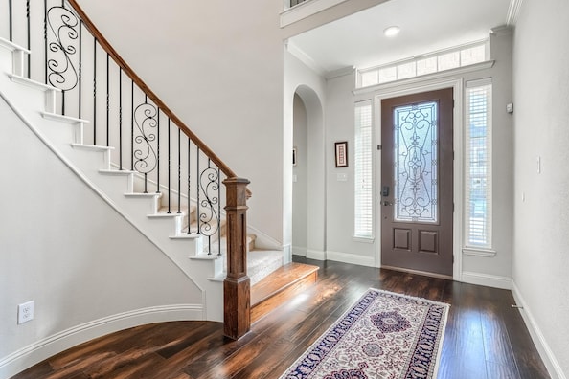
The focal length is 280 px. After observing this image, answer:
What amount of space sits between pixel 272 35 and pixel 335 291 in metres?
3.07

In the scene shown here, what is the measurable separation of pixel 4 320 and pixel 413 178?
12.8 feet

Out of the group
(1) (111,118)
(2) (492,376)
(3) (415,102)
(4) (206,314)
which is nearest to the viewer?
(2) (492,376)

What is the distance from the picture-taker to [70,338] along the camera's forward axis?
79.7 inches

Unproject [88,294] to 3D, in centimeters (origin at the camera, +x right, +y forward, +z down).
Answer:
(-146, 212, 78)

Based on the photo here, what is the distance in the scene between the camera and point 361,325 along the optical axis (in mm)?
2249

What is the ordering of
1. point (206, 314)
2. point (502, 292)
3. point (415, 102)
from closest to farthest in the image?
point (206, 314) < point (502, 292) < point (415, 102)

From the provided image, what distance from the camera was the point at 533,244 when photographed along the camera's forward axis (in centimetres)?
212

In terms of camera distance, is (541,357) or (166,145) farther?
(166,145)

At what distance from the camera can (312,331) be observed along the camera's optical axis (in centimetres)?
218

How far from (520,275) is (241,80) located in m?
3.64

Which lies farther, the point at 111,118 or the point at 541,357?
the point at 111,118

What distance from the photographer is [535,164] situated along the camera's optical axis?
202cm

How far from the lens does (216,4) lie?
3.63 meters

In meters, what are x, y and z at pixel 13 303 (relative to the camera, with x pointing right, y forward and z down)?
(-1.66, 1.76, 0.70)

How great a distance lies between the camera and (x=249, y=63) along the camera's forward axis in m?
3.53

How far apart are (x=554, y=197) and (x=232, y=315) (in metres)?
2.25

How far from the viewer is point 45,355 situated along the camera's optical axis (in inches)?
74.6

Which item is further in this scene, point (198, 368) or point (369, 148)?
point (369, 148)

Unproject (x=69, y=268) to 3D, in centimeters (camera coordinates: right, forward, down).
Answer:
(-152, 203, 56)

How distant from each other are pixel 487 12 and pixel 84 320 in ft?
14.6

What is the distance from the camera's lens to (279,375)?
5.52 ft

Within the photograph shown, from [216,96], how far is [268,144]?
41.0 inches
